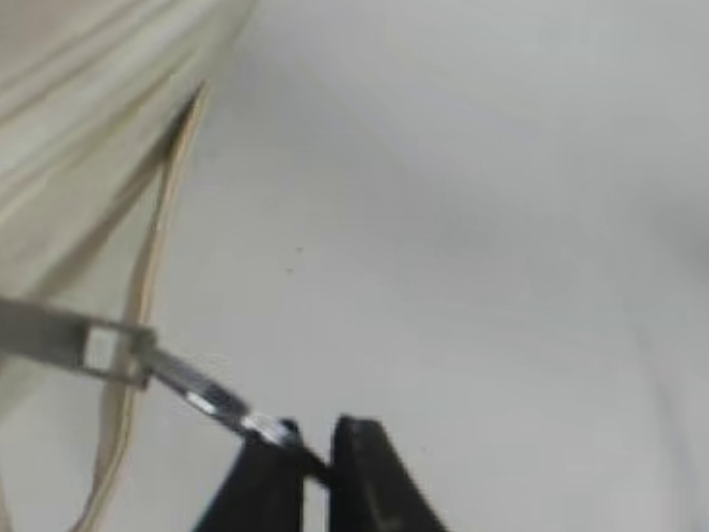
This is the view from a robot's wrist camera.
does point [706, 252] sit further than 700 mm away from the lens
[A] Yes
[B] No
[B]

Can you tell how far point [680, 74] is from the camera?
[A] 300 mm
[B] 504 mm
[A]

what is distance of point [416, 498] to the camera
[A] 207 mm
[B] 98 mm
[B]

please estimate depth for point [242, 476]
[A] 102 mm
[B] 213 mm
[A]

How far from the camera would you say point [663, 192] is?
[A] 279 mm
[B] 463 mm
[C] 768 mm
[A]

